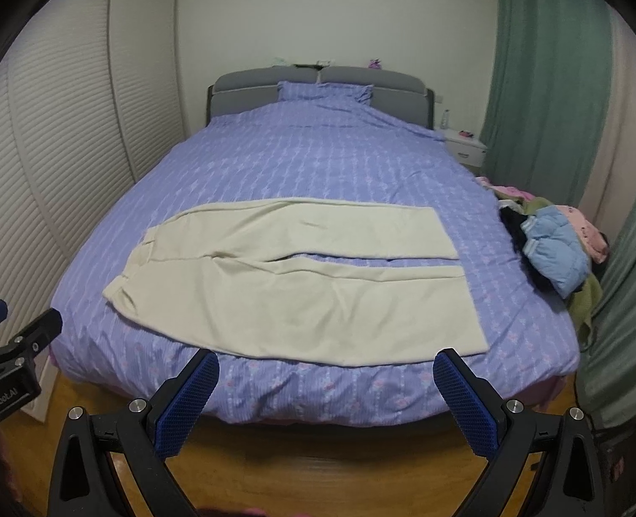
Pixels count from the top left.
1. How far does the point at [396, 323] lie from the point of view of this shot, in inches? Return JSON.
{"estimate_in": 20.7}
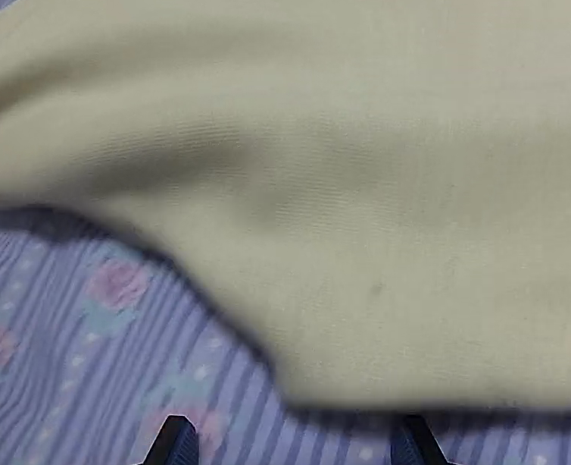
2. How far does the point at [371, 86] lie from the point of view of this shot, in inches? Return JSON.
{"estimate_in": 6.1}
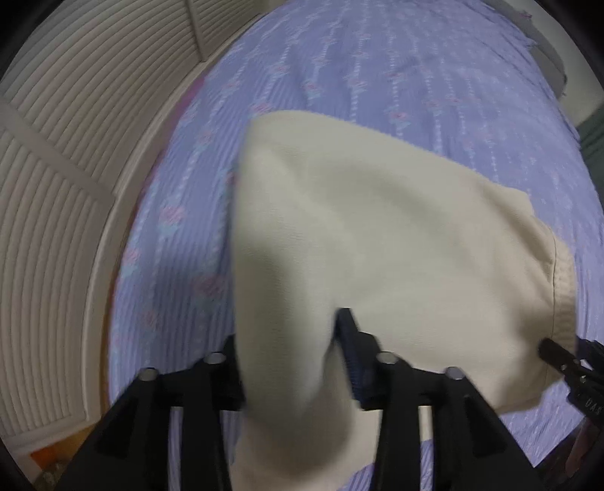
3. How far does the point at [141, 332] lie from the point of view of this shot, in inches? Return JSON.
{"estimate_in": 6.4}
